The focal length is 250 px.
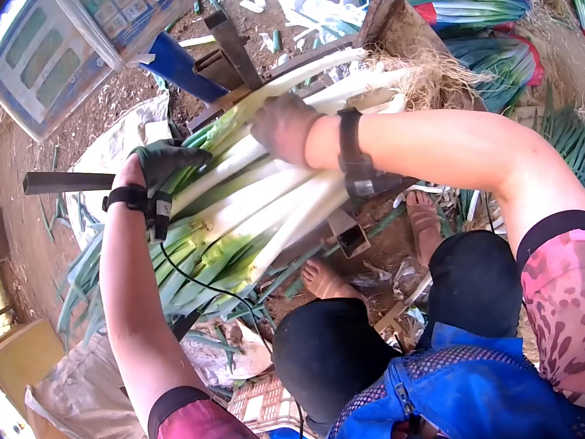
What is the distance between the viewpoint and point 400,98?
32.7 centimetres

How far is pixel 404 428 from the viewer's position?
15.1cm

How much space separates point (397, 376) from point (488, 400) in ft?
0.399

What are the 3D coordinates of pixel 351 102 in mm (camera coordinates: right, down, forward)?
(97, -201, 391)

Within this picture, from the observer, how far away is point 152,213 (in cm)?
30.3

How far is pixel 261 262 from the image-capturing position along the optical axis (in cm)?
35.6

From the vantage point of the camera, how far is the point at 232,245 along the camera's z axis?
0.364 metres

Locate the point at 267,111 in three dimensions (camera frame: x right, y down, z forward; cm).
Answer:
(-3.6, -14.5, 31.9)

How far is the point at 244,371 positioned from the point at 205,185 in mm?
732

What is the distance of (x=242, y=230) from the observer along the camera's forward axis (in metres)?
0.359

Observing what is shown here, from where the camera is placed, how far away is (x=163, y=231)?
31.3 centimetres

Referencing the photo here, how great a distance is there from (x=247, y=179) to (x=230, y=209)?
0.058 meters

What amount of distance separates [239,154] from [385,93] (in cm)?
27.0

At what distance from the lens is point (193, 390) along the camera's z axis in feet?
0.538

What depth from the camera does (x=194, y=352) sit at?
2.806 ft

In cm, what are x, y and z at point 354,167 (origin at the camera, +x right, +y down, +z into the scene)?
(6.5, -5.5, 25.6)
